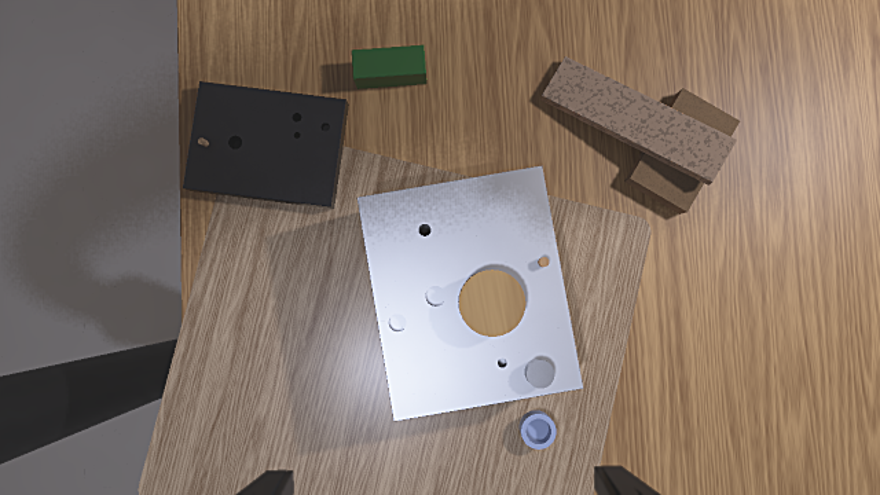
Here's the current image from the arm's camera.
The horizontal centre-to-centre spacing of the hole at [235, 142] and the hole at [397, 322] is 22.4 cm.
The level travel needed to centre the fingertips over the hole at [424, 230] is 8.5 cm.
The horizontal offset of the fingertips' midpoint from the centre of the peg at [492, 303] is 4.6 cm.
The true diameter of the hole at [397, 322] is 1.4 cm.
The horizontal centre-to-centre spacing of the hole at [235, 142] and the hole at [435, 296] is 23.3 cm.
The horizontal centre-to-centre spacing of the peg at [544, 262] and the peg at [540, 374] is 8.7 cm.
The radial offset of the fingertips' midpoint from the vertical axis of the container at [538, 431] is 12.5 cm.
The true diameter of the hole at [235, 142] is 1.3 cm.
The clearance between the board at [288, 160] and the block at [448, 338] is 3.3 cm.
